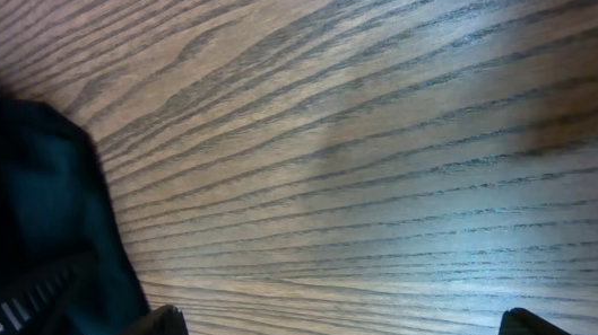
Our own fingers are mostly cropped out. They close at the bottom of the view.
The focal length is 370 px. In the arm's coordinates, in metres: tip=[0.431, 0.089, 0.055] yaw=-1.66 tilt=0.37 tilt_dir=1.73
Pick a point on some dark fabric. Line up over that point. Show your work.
Dark fabric: at (46, 206)
Going straight down, the gripper lands at: (396, 209)
Gap right in the picture ≈ -0.201 m
Gap up in the picture ≈ -0.036 m
Picture right, in the arm's axes = (cos(yaw), sin(yaw)) = (cos(-1.66), sin(-1.66)) = (-0.089, -0.996)
Picture up, in the arm's axes = (-sin(yaw), cos(yaw)) = (0.996, -0.089)
Move = gap right × picture right + gap up × picture up = -0.201 × (-0.089, -0.996) + (-0.036) × (0.996, -0.089) = (-0.018, 0.203) m
Goal = tip + move = (0.431, 0.089) + (-0.018, 0.203) = (0.413, 0.292) m
Length of the move = √((-0.018)² + 0.203²) = 0.204 m
Lined up before moving (within 0.02 m)? 0.204 ≥ 0.02, so no
